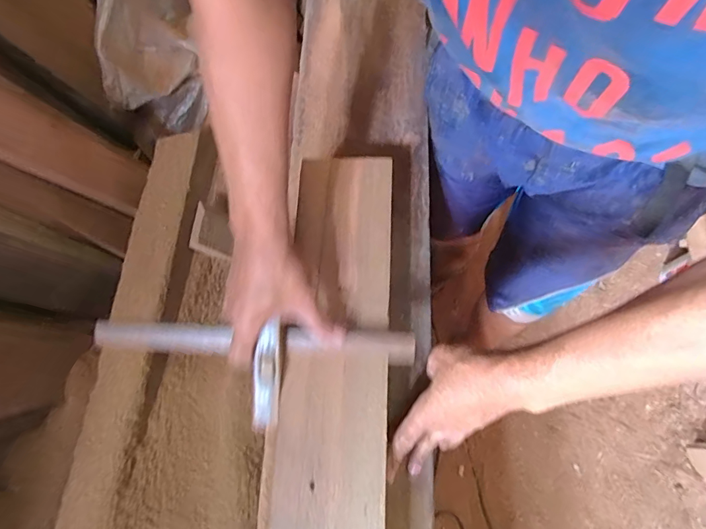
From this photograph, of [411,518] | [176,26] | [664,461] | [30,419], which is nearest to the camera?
[411,518]

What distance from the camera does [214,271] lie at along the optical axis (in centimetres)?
80.5

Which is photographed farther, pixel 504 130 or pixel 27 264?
pixel 27 264

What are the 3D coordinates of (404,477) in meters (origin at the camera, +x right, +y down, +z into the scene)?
(0.059, 0.243, 0.480)

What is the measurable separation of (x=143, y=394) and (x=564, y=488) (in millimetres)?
1054

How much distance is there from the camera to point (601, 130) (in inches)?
14.79

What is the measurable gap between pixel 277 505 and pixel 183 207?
0.568 metres

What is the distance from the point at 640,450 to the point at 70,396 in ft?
4.468

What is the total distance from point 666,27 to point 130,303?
76.2 centimetres

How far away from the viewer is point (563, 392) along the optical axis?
355mm

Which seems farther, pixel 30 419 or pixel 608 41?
pixel 30 419

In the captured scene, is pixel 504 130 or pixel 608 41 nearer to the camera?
pixel 608 41

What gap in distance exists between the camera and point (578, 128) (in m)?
0.379

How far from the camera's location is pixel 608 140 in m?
0.383

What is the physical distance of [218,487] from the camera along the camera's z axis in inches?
25.11

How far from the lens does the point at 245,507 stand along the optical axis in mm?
622

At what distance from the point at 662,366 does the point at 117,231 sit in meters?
1.001

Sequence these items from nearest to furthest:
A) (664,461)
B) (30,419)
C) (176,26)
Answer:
(30,419) < (176,26) < (664,461)

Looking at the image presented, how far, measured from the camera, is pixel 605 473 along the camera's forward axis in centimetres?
111.6

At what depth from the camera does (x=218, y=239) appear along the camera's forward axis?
2.574 ft

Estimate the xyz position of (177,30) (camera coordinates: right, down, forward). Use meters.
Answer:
(-0.413, -0.551, 0.991)

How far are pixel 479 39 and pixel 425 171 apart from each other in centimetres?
28.9

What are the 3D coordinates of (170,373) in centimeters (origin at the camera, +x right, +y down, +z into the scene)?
(-30.0, 17.9, 69.1)
